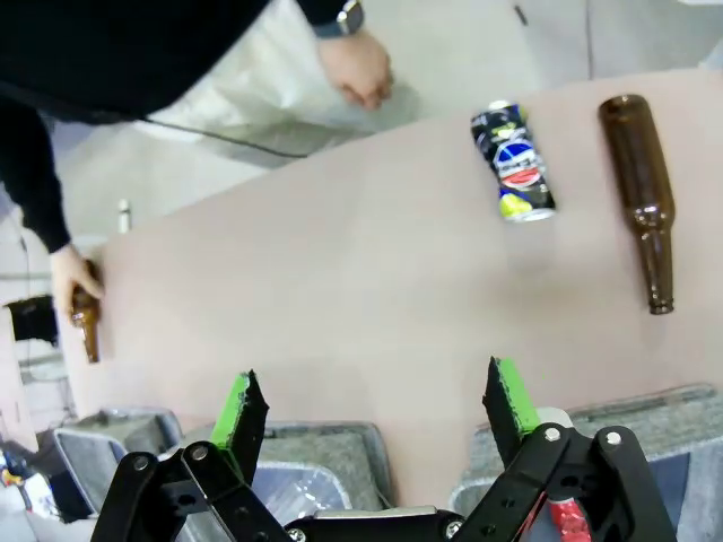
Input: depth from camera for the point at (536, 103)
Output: 0.379 m
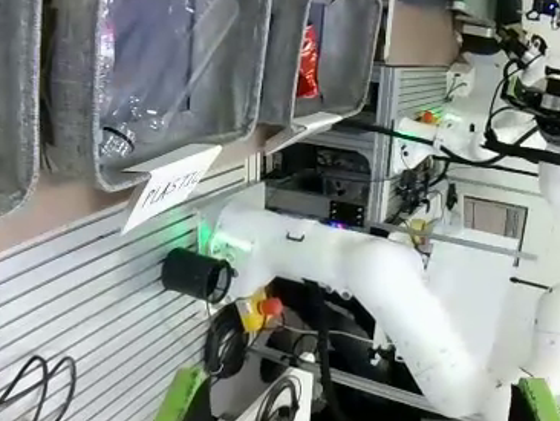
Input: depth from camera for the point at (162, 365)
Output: 1.019 m
